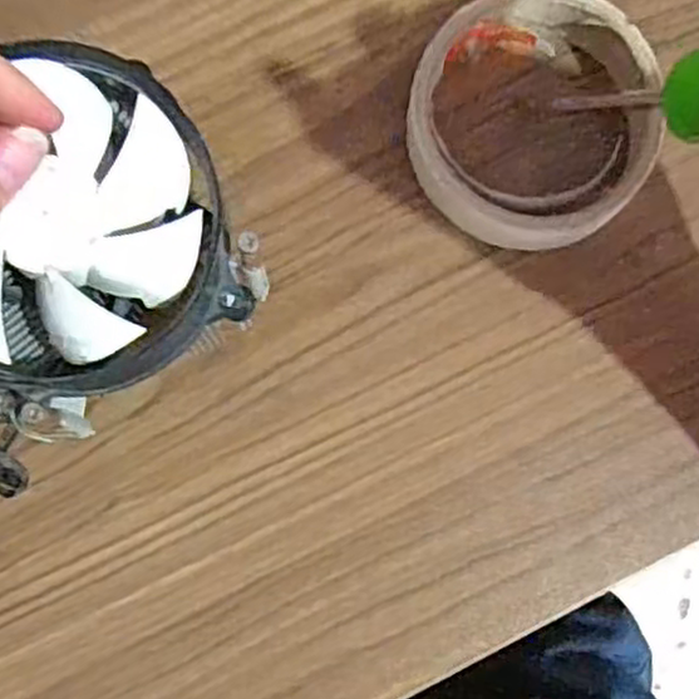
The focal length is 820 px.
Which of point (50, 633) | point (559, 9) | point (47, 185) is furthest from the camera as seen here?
point (559, 9)

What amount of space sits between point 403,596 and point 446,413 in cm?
6.7

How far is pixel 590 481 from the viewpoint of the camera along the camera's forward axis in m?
0.289

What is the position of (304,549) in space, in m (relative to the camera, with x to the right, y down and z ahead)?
(-0.016, 0.071, 0.285)

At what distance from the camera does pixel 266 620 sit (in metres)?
0.278

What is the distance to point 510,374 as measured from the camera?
0.971ft

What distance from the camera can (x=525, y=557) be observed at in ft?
0.929

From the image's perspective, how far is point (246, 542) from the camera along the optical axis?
0.284 m

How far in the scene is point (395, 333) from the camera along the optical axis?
0.980 ft

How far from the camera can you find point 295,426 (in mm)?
293

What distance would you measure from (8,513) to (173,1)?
0.192 meters

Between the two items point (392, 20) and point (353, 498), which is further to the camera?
point (392, 20)

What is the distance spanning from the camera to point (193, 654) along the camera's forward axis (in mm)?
274

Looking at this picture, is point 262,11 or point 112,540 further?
point 262,11

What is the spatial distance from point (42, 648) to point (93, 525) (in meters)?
0.045

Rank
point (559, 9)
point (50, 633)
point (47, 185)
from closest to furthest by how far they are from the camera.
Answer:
point (47, 185)
point (50, 633)
point (559, 9)

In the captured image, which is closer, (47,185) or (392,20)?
(47,185)

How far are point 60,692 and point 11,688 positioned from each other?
16 mm

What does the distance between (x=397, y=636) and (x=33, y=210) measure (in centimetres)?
17.7

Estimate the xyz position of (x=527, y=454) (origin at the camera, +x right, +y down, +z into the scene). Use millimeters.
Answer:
(64, 38, 290)

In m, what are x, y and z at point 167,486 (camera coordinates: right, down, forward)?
(-0.064, 0.049, 0.287)

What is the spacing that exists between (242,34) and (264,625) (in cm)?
21.3

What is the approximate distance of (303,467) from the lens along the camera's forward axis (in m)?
0.290
